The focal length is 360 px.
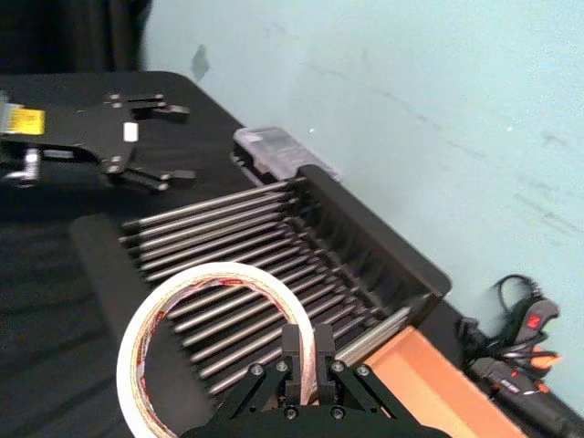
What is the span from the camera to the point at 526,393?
33.3cm

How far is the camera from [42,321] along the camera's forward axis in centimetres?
31.3

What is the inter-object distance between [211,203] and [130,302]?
0.468 feet

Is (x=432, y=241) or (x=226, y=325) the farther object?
(x=432, y=241)

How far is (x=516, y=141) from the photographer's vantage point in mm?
338

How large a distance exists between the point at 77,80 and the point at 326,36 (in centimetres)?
49.1

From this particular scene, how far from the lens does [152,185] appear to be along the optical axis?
12.39 inches

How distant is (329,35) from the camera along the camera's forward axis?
1.568 ft

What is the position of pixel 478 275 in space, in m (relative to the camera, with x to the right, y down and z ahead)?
(0.206, 0.057, 0.401)

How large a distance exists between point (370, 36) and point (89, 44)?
31.17 inches

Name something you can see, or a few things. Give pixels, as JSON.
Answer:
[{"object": "white tape", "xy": [132, 360]}]

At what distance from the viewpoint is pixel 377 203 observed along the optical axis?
0.49 m

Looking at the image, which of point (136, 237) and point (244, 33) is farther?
point (244, 33)

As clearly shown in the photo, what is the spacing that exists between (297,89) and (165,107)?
0.25m

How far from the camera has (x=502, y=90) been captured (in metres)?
0.34

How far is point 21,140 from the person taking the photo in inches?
11.13

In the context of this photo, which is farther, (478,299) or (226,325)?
(478,299)

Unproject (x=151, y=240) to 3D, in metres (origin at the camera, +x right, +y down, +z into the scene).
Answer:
(-0.140, 0.016, 0.350)
